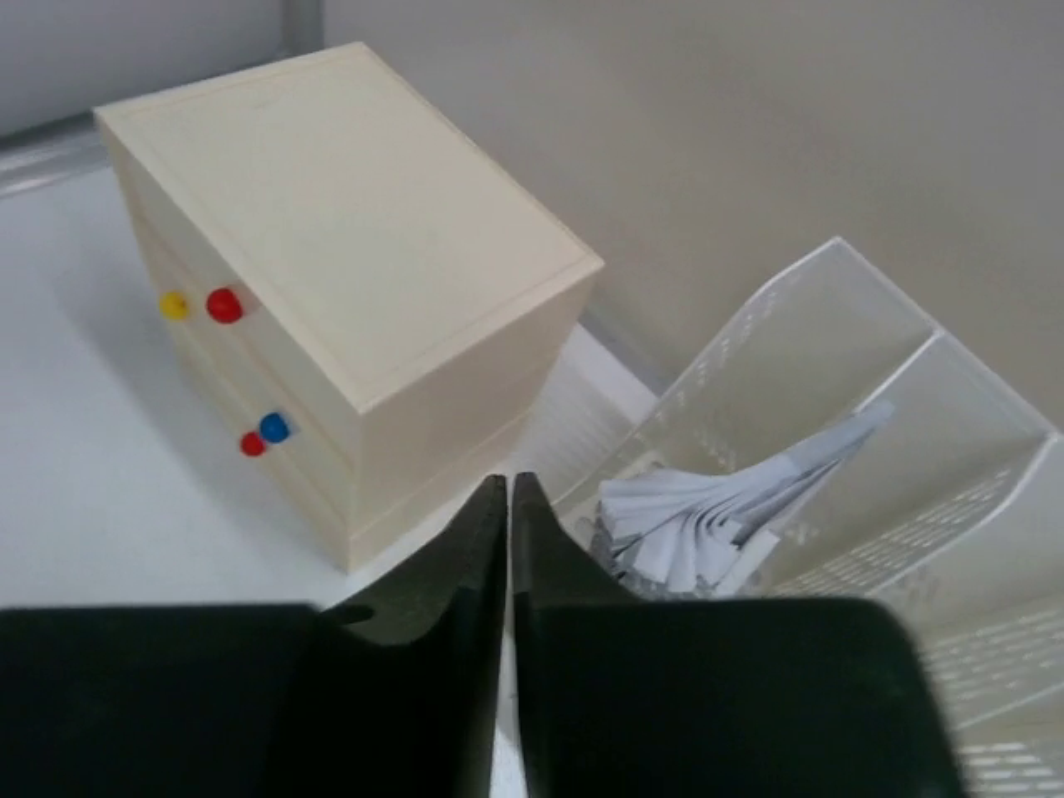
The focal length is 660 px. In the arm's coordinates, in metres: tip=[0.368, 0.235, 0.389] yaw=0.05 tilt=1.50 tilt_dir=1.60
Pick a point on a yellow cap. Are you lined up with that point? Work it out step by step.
Yellow cap: at (172, 303)
Spot straight below the gripper: (430, 638)
Error right in the image ≈ -0.171 m
Error up in the image ≈ 0.228 m
Image right, in the arm's axes = (cos(yaw), sin(yaw)) = (cos(0.05), sin(0.05)) = (0.999, 0.050)
Image up, in the arm's axes = (-sin(yaw), cos(yaw)) = (-0.050, 0.999)
Move = error right × image right + error up × image up = -0.171 × (0.999, 0.050) + 0.228 × (-0.050, 0.999) = (-0.182, 0.219) m
Target = tip + move = (0.368, 0.235) + (-0.182, 0.219) = (0.186, 0.454) m
Distance to move = √((-0.182)² + 0.219²) = 0.285 m
Lined up (within 0.02 m)? 0.285 ≥ 0.02, so no
